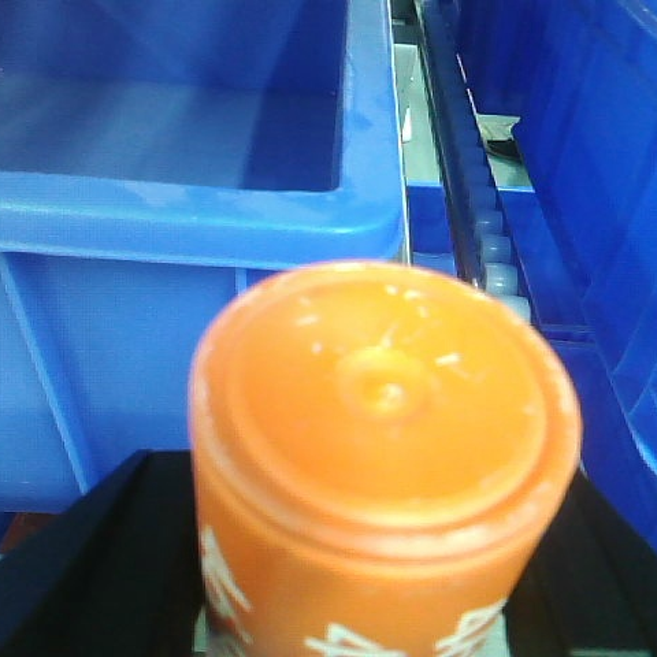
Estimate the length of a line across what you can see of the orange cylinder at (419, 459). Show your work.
True size ~ 4.3 cm
Opposite edges: (193, 459), (579, 459)
Size in pixels = 579 - 193 = 386 px
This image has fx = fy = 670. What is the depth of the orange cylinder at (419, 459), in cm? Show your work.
Depth = focal length * true size / size in pixels = 670 * 4.3 / 386 = 7.5 cm
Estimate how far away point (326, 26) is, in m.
0.58
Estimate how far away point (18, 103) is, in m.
0.56
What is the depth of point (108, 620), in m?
0.07
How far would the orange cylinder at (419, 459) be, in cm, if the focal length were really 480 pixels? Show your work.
Depth = focal length * true size / size in pixels = 480 * 4.3 / 386 = 5.3 cm
